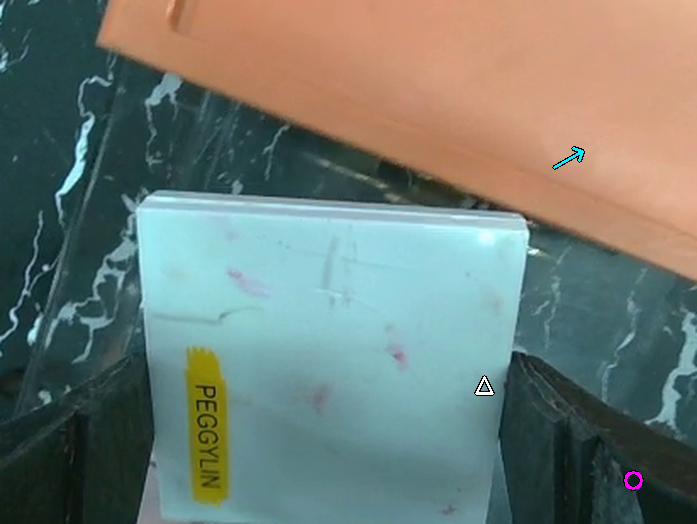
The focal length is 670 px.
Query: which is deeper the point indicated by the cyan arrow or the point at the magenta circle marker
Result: the point indicated by the cyan arrow
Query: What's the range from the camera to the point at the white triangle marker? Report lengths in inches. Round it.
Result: 5 in
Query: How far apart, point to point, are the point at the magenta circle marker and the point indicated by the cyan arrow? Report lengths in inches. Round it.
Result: 3 in
